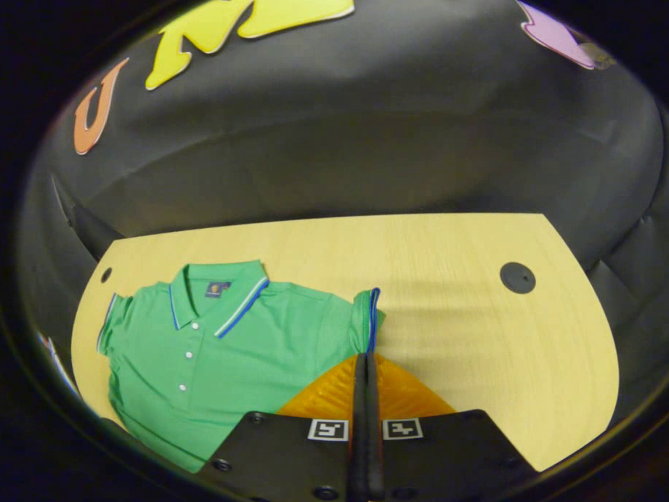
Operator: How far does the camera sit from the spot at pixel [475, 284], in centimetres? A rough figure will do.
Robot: It's roughly 24cm from the lens.
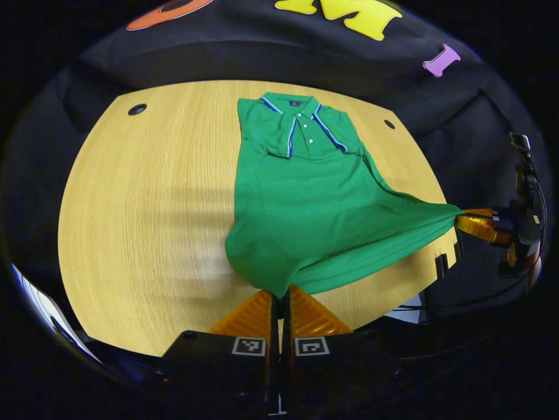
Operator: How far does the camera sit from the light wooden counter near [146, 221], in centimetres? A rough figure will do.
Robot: It's roughly 24cm from the lens.
